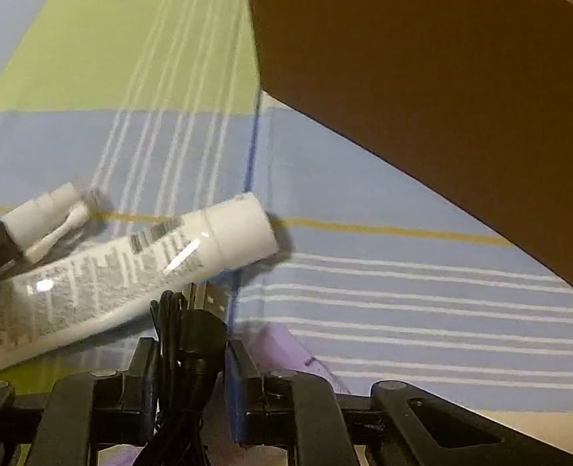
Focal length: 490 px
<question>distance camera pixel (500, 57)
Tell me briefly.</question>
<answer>From the lens, pixel (500, 57) is about 14.7 cm away.</answer>
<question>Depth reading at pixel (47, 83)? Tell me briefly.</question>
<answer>Pixel (47, 83) appears at a camera distance of 27.3 cm.</answer>
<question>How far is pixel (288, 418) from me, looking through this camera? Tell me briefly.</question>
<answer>In camera coordinates, pixel (288, 418) has a depth of 8.9 cm.</answer>
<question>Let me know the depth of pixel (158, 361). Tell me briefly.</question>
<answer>Measured from the camera, pixel (158, 361) is 12.4 cm away.</answer>
